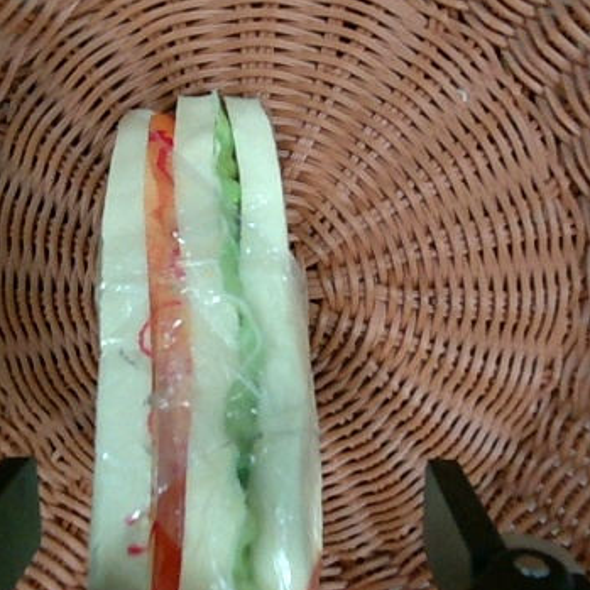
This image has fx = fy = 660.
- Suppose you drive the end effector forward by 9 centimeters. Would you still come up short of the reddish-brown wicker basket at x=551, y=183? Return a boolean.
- False
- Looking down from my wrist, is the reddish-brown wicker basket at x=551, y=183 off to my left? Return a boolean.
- False
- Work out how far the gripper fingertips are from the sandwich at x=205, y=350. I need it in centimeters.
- 3.4 centimeters.
